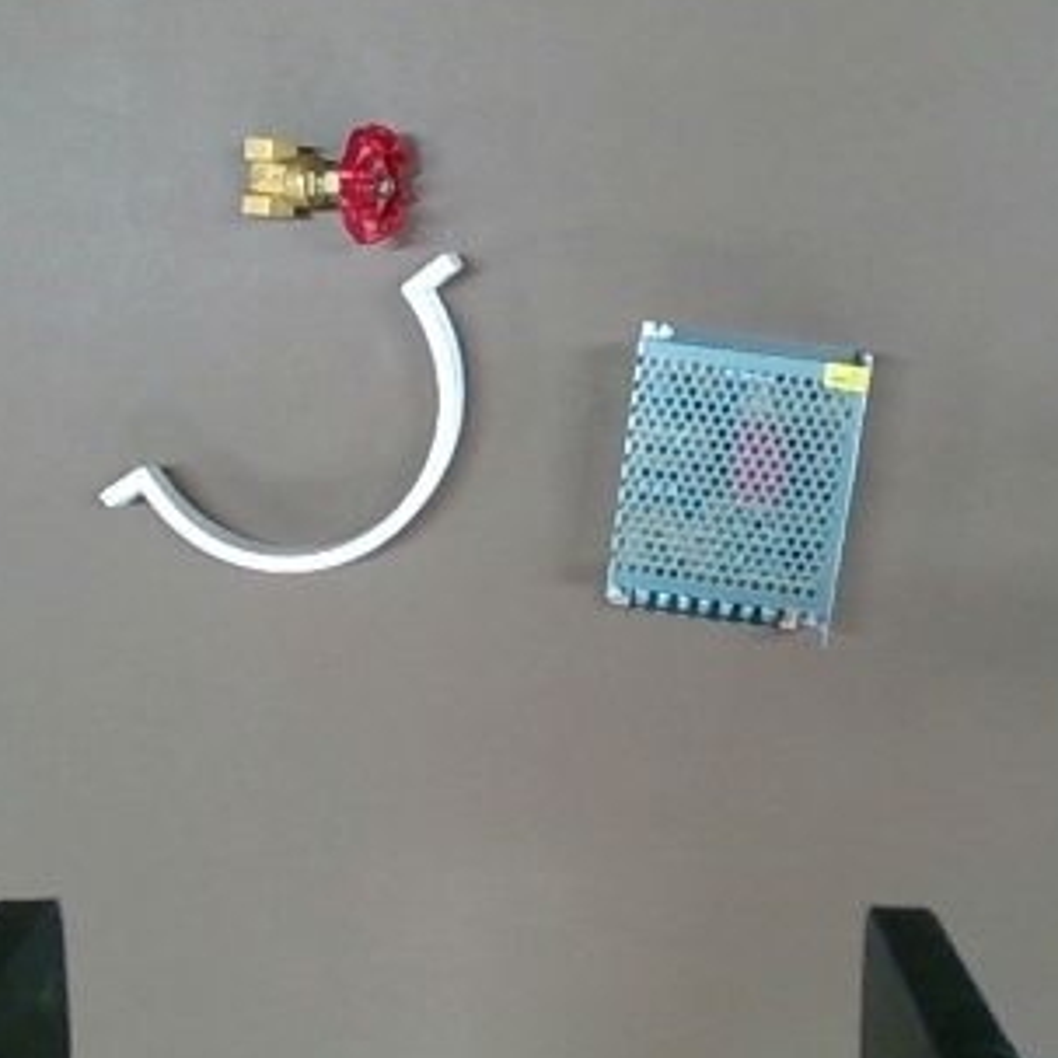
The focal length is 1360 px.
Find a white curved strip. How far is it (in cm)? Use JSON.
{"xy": [144, 487], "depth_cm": 62.5}
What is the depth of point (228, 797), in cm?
66.5
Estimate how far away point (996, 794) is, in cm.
63.3
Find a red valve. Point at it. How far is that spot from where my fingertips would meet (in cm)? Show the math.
Where the fingertips would meet: pixel (463, 980), depth ≈ 16.4 cm
Red valve: pixel (378, 165), depth ≈ 58.0 cm
Forward = object depth − fingertip depth = 58.0 − 16.4 = 41.6 cm
Right of the fingertips ≈ -6.3 cm
Down from the fingertips ≈ -19.2 cm
Distance = √(forward² + right² + down²) = √(41.6² + (-6.3)² + (-19.2)²) = 46.2 cm
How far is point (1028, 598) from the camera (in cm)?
61.9
